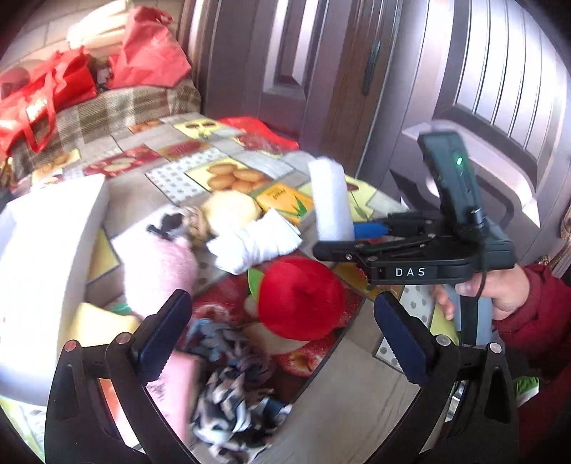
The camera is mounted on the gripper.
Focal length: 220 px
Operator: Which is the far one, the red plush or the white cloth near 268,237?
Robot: The white cloth.
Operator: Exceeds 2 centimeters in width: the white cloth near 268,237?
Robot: yes
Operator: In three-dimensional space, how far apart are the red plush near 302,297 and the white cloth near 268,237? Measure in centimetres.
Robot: ~8.0 centimeters
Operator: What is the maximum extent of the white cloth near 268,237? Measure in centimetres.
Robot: Best guess, 8.4 centimeters.
